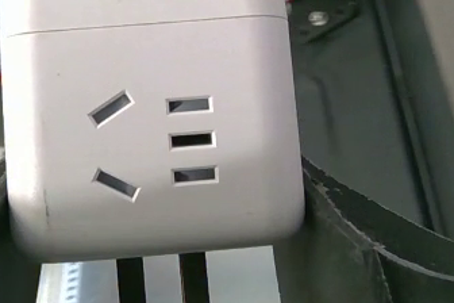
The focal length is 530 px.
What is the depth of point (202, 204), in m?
0.094
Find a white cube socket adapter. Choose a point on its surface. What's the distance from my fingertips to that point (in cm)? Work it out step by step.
Where the fingertips would meet: pixel (162, 146), depth ~ 14.9 cm
White cube socket adapter: pixel (153, 131), depth ~ 9.5 cm
Ahead = object depth - fingertip depth = 9.5 - 14.9 = -5.4 cm
Right of the fingertips ~ 0.0 cm
Down from the fingertips ~ -1.0 cm
Distance = sqrt(ahead**2 + right**2 + down**2) = sqrt((-5.4)**2 + 0.0**2 + (-1.0)**2) = 5.5 cm
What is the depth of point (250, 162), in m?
0.095
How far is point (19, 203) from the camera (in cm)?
9.6
